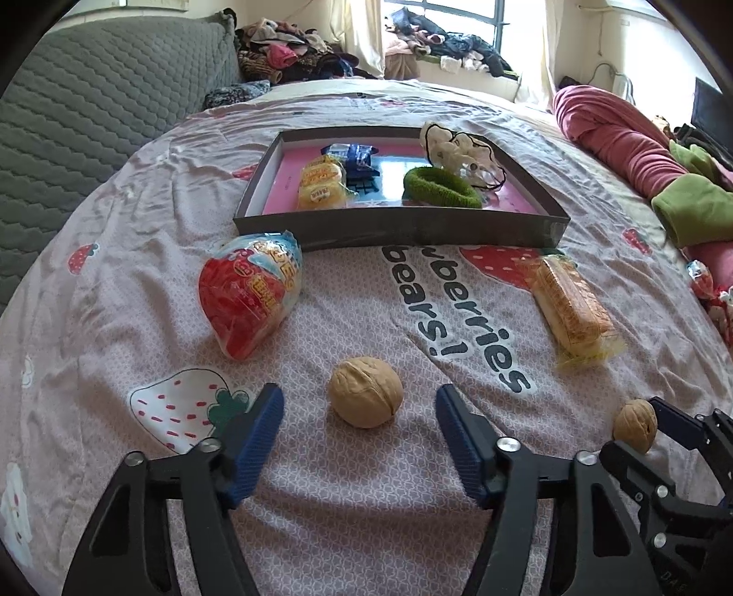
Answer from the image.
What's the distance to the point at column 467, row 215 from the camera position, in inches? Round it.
~8 in.
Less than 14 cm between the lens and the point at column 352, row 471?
Yes.
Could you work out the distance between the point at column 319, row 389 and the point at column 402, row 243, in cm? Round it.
~14 cm.
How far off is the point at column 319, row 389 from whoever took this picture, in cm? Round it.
~14 cm.
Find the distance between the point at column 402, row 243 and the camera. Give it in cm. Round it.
~22 cm.
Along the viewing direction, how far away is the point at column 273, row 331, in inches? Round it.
~6 in.
